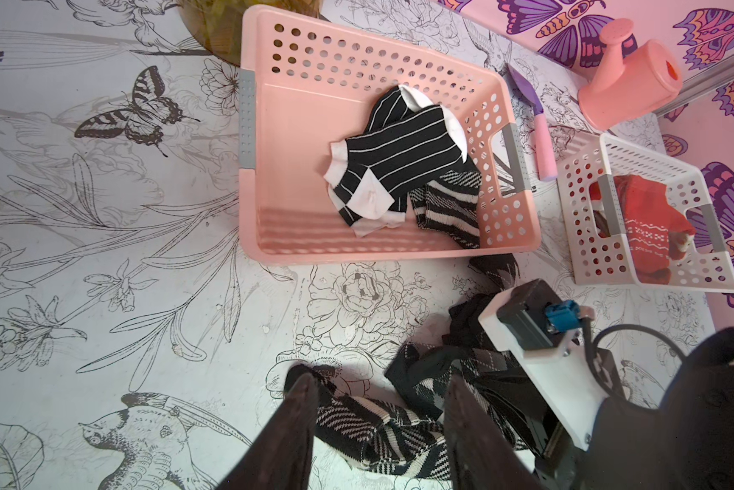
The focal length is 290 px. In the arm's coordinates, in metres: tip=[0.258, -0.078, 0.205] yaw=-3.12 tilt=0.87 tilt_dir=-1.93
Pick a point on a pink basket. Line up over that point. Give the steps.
Pink basket: at (318, 69)
Where the gripper would land: (299, 352)
Error right in the image ~ -0.007 m (as if seen from straight overhead; perspective puts the point's pixel right of the landing spot)
Error up in the image ~ 0.267 m
Image right, in the arm's axes = (cos(yaw), sin(yaw)) = (cos(-3.12), sin(-3.12)) = (-1.000, -0.022)
Image up, in the arm's axes = (-sin(yaw), cos(yaw)) = (0.022, -1.000)
Move = error right * image right + error up * image up = -0.007 * (-1.000, -0.022) + 0.267 * (0.022, -1.000) = (0.013, -0.267) m
Target = tip + move = (0.258, -0.078) + (0.013, -0.267) = (0.271, -0.345) m
Length of the move = sqrt(0.013**2 + (-0.267)**2) = 0.267 m
Lined up before moving (within 0.02 m)? 0.267 >= 0.02, so no
